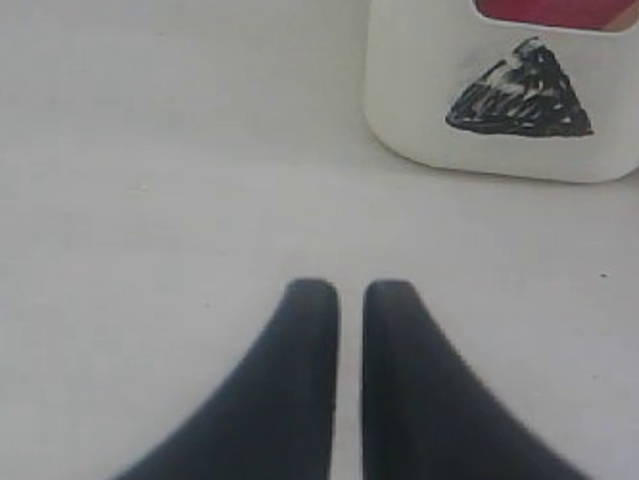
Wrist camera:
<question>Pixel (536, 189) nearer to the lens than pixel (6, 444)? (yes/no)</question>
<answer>no</answer>
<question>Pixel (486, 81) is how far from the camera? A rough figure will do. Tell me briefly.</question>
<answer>It's 44 cm away.</answer>
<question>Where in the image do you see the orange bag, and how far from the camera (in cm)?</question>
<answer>I don't see an orange bag.</answer>
